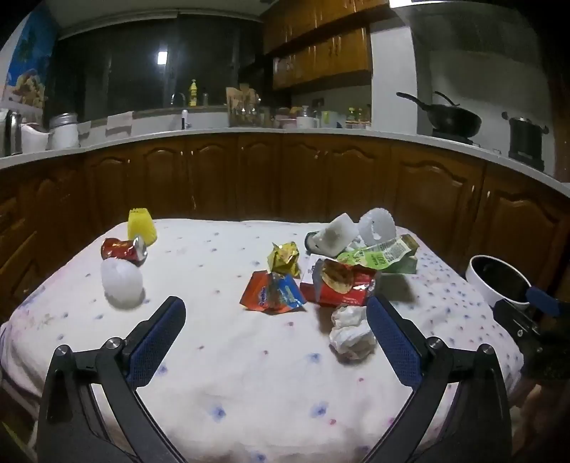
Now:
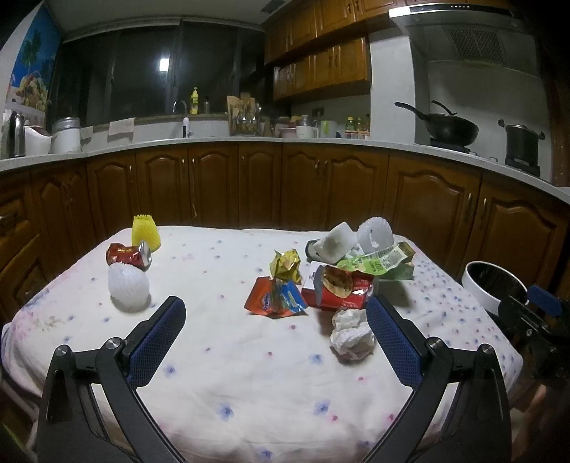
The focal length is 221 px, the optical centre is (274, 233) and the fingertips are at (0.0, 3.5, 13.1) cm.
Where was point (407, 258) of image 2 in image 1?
[410, 251]
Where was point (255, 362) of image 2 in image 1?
[250, 361]
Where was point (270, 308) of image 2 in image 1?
[266, 303]
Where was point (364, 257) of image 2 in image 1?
[365, 250]
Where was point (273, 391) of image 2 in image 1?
[267, 392]
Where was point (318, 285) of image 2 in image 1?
[317, 280]
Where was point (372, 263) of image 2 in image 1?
[373, 256]
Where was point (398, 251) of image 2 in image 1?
[401, 244]
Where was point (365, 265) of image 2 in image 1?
[366, 258]
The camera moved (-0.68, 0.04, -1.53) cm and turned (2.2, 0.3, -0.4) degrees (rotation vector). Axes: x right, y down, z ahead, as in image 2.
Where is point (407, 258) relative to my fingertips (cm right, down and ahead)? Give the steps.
In image 1: (410, 251)
Lens distortion: too large to triangulate
Depth by eye ≈ 28.7 cm
Right of the camera ≈ 20.0 cm
Down from the camera ≈ 3.7 cm
From the fingertips = (right, down, depth) - fingertips = (20.0, 3.7, 28.7) - (0.0, 3.5, 13.1) = (20.0, 0.2, 15.6) cm
Would closing now pinch that exact spot? no
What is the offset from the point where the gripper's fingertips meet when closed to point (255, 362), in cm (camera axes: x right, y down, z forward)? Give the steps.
In image 1: (250, 361)
Lens distortion: noticeable, but triangulation still works here
Without the rotation = (250, 361) rotated by (-2.2, -0.3, 0.4) degrees = (247, 372)
Parallax in y = 372 - 362 = 10 px
Pixels from centre = 372 - 233 = 139 px
Depth = (focal length · move down - pixels from centre · move ahead) / parallax = (221 · 0.04 - 139 · (-1.53)) / 10 = (8.84 - (-212.67)) / 10 = 221.51 / 10 = 22.2 cm
Right of the camera ≈ -2.2 cm
Down from the camera ≈ 14.8 cm
From the fingertips = (right, down, depth) - fingertips = (-2.2, 14.8, 22.2) - (0.0, 3.5, 13.1) = (-2.2, 11.3, 9.1) cm
Would closing now pinch that exact spot? no
